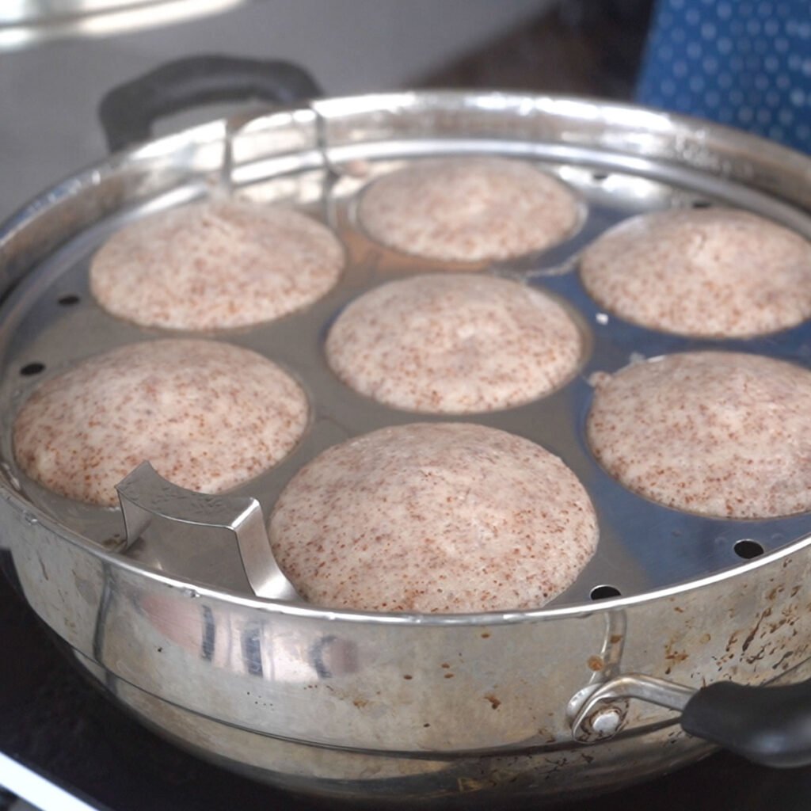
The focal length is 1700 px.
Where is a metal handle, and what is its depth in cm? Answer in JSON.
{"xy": [197, 91], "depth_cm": 53.8}
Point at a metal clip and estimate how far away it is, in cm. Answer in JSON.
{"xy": [203, 516], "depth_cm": 36.0}
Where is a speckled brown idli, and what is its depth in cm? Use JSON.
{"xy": [433, 522], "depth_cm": 40.1}
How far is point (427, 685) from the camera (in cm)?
35.4
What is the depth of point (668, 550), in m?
0.415
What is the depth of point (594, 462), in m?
0.443
